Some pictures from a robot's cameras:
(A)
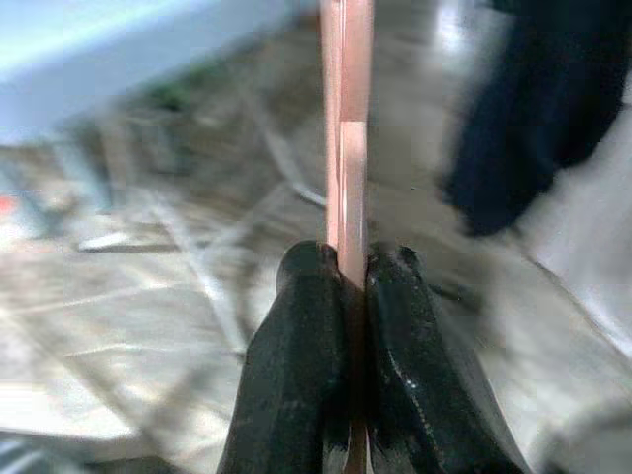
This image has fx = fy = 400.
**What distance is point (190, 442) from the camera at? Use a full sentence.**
The distance from the camera to point (190, 442) is 771 mm.

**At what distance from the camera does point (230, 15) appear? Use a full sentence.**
Seen from the camera, point (230, 15) lies at a depth of 312 mm.

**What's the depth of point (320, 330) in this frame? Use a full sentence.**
The distance from the camera to point (320, 330) is 63 mm.

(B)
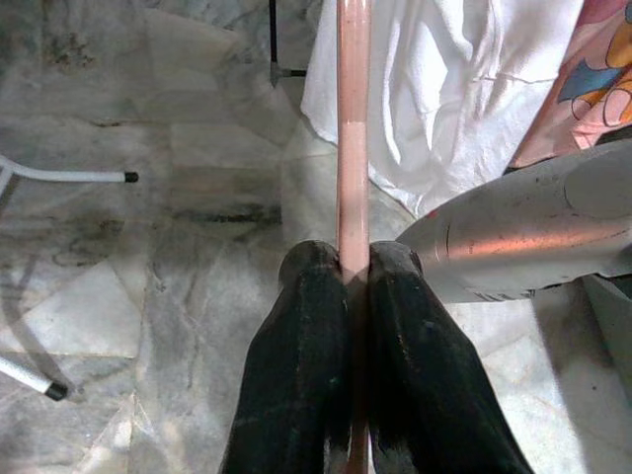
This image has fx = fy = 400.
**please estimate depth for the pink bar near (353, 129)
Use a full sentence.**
In camera coordinates, the pink bar near (353, 129) has a depth of 86 mm.

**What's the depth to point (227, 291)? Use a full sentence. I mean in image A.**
Looking through the camera, point (227, 291) is about 965 mm away.

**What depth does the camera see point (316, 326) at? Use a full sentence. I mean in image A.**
The range from the camera to point (316, 326) is 64 mm.

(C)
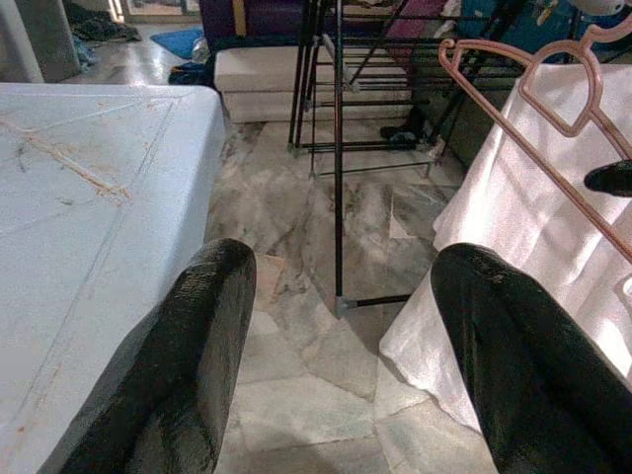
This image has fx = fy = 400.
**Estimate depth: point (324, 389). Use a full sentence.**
Along the camera's viewing axis, point (324, 389) is 909 mm out.

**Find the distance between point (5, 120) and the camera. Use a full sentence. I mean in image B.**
The camera is separated from point (5, 120) by 1011 mm.

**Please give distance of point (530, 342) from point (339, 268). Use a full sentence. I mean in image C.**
The Euclidean distance from point (530, 342) to point (339, 268) measures 947 mm.

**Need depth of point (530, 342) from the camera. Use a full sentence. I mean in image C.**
Point (530, 342) appears at a camera distance of 63 mm.

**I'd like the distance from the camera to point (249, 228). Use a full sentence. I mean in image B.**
By my estimate, point (249, 228) is 915 mm from the camera.

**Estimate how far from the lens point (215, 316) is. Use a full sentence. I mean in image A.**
The image puts point (215, 316) at a depth of 924 mm.

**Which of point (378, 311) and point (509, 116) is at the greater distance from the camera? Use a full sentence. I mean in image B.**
Of the pair point (378, 311) and point (509, 116), the one farther out is point (509, 116).

